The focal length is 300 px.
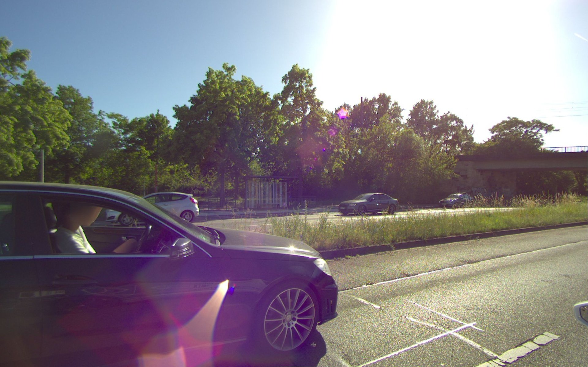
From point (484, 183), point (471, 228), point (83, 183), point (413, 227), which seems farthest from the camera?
point (83, 183)

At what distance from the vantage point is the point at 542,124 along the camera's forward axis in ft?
195

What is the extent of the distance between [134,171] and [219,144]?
27874 millimetres

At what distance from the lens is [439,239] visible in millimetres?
8341

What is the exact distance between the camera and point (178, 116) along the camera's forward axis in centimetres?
2477

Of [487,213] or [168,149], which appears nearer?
[487,213]

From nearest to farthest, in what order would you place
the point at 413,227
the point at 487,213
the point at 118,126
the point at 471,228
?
the point at 413,227
the point at 471,228
the point at 487,213
the point at 118,126

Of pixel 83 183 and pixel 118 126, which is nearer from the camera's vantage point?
pixel 118 126

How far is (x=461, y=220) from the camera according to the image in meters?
9.96

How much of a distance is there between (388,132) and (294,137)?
16.1 m

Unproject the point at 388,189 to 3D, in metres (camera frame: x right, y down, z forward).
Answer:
(11.37, 0.47, 37.02)

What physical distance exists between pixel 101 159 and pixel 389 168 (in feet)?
131

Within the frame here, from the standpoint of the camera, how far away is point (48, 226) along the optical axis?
3016mm

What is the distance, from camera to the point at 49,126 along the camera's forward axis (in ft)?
68.3

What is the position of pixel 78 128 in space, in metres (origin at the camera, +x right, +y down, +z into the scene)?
(-32.36, -8.12, 44.86)

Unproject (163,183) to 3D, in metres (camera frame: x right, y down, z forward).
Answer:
(-19.61, -0.33, 44.70)

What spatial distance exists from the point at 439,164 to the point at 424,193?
3.82m

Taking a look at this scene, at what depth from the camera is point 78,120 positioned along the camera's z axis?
45.0m

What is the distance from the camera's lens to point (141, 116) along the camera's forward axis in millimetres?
49963

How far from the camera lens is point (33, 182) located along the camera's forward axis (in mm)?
38346

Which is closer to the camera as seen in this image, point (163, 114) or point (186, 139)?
point (186, 139)

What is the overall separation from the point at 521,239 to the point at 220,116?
21.5 m

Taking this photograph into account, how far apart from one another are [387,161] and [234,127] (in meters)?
19.4
